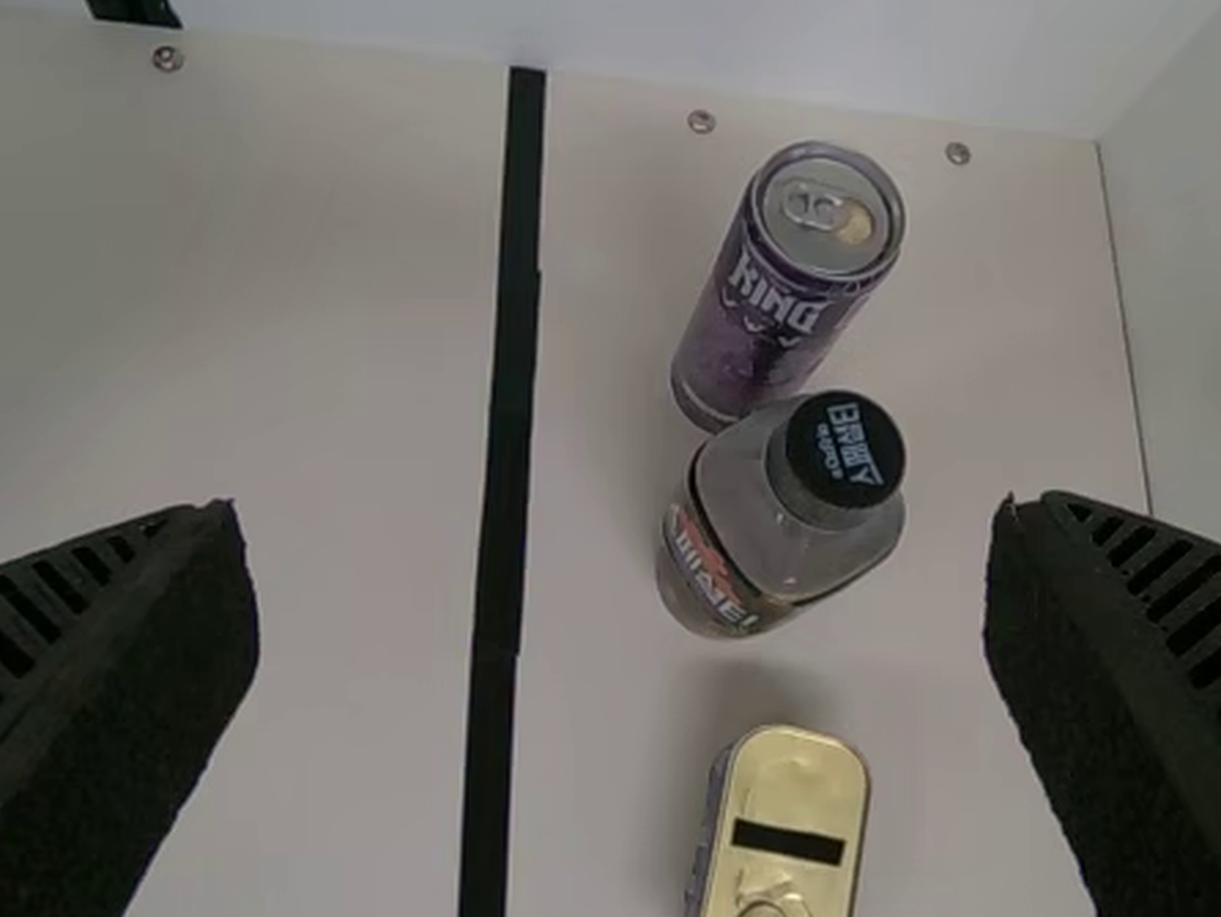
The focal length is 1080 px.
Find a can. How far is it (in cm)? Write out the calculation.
Pixel: (814, 239)
Edge pixels: (717, 258), (845, 322)
Apparent size = sqrt((845 - 717)^2 + (322 - 258)^2) = 143 px
True size: about 5.2 cm
Depth = focal length * true size / apparent size = 1080 * 5.2 / 143 = 39.3 cm
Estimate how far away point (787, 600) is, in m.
0.358
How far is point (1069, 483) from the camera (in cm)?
52.6
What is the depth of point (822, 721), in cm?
46.2
